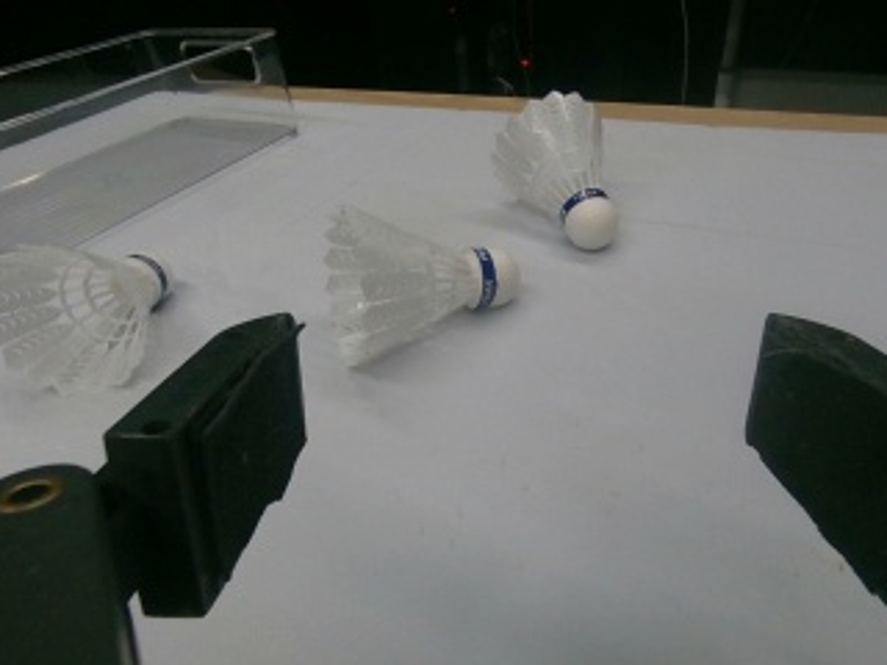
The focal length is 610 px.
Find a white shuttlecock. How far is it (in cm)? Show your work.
Position in the image: (70, 300)
Edges: (64, 392), (77, 251)
Span in pixels = sqrt((77 - 64)^2 + (392 - 251)^2) = 142 px
Actual span ≈ 5.9 cm
Depth = focal length * actual span / span in pixels = 610 * 5.9 / 142 = 25.3 cm
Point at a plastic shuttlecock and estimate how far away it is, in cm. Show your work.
Position in the image: (547, 156)
Edges: (505, 183), (601, 166)
Span in pixels = sqrt((601 - 505)^2 + (183 - 166)^2) = 97 px
Actual span ≈ 5.1 cm
Depth = focal length * actual span / span in pixels = 610 * 5.1 / 97 = 32.1 cm
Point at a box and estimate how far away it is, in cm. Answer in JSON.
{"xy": [48, 145], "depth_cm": 32.3}
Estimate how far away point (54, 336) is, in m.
0.251
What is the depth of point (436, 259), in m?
0.239
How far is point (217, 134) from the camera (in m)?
0.418
